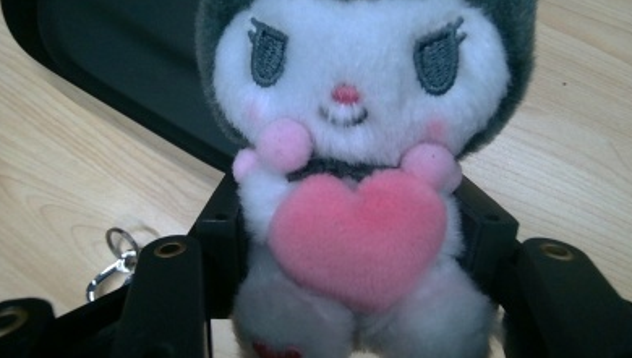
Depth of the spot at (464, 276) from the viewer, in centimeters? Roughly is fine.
8 cm

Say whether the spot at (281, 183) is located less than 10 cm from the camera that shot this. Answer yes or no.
Yes

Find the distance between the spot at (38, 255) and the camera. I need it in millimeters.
250 mm

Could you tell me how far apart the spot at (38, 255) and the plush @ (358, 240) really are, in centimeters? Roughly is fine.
28 cm

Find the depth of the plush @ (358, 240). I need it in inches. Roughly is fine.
3 in

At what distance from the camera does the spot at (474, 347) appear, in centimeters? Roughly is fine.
7 cm

